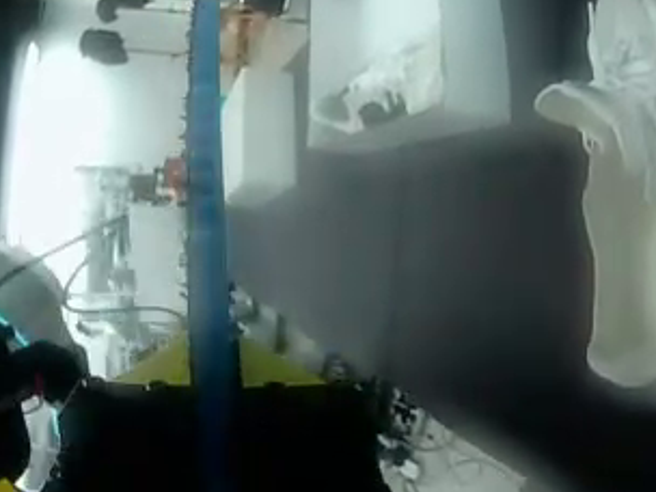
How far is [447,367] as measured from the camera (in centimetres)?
55.8

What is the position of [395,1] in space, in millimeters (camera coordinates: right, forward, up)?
(102, 530, 310)

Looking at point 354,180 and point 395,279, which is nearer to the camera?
point 395,279

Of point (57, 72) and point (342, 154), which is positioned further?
point (57, 72)

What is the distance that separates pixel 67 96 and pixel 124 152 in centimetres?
83.8

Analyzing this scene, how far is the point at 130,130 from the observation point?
4002 millimetres

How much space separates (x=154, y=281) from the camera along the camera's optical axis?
4.089 metres

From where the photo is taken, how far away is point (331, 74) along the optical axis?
2.294ft

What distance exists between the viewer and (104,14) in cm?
373.6

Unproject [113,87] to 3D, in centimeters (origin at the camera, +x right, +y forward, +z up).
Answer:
(-208.6, 391.3, 153.9)

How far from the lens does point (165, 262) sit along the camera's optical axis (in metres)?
4.128

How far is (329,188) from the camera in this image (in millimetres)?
924

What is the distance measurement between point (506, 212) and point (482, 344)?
0.490ft

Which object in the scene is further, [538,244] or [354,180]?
[354,180]

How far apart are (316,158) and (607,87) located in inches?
30.75

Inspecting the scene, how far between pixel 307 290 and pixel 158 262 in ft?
11.281

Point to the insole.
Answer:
(644,221)

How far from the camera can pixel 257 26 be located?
4.232 meters
